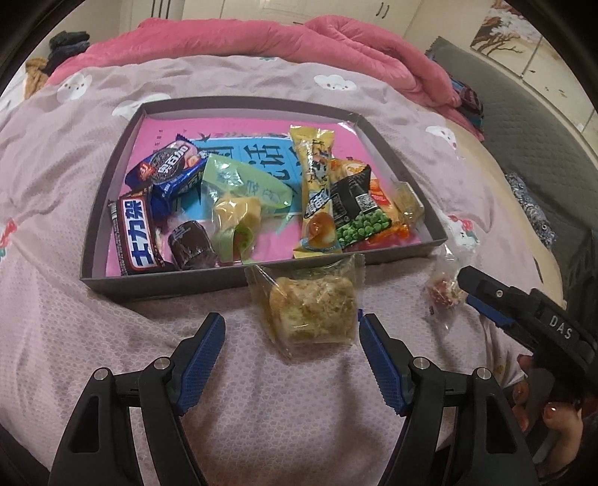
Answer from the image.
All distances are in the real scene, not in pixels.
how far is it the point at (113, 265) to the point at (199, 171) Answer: 97 mm
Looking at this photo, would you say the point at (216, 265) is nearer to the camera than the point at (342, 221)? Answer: yes
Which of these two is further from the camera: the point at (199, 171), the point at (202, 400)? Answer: the point at (199, 171)
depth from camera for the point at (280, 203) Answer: 184 mm
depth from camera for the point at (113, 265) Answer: 126 mm
